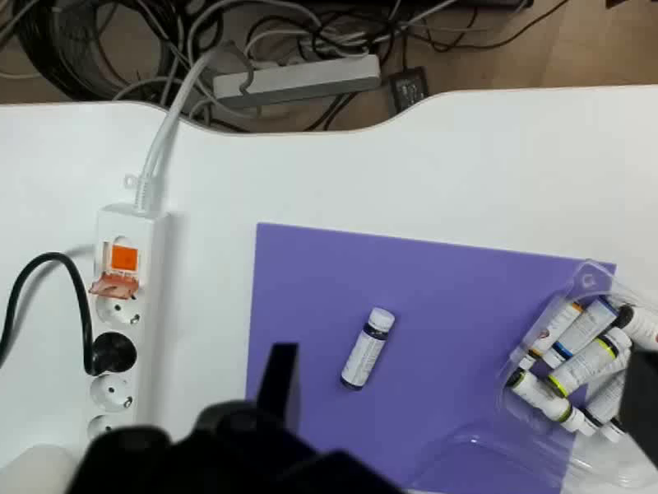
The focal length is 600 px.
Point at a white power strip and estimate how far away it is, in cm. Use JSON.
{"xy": [350, 75], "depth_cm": 115.5}
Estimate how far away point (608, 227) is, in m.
0.53
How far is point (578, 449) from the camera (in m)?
0.61
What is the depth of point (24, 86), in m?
1.36
